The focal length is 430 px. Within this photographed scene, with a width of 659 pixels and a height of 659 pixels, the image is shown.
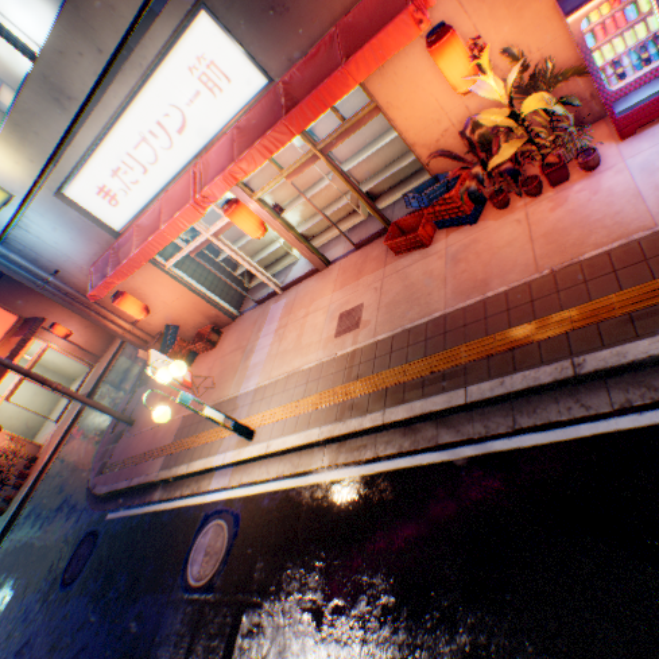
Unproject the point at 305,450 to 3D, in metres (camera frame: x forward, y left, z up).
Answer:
(7.70, 0.38, -2.06)

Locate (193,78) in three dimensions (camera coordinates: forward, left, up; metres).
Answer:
(7.72, 2.44, 4.57)

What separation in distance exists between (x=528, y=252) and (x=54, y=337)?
23.3 m

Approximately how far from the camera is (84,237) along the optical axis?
1142cm

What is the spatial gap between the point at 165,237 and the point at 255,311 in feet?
12.0

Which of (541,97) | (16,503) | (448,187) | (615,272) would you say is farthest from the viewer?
(16,503)

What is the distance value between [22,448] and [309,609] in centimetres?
1969

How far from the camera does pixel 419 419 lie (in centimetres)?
614

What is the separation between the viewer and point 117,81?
25.7ft

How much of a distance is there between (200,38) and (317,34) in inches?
79.9

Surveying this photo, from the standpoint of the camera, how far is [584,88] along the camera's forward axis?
6.25 m

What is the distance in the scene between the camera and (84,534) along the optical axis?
12.5 meters

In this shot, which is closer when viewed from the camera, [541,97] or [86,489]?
[541,97]

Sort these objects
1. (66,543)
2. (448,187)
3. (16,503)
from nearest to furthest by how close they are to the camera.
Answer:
(448,187) → (66,543) → (16,503)

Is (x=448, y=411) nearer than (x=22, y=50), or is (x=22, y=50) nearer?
(x=448, y=411)

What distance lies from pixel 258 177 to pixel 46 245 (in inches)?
235

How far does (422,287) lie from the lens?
297 inches

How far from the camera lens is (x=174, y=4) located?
260 inches

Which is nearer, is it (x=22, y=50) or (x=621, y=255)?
(x=621, y=255)

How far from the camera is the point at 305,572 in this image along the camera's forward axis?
20.6 ft

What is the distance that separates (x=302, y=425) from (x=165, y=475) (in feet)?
15.1

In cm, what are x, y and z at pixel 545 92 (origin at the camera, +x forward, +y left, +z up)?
(602, -326, 359)

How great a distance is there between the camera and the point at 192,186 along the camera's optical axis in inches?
339
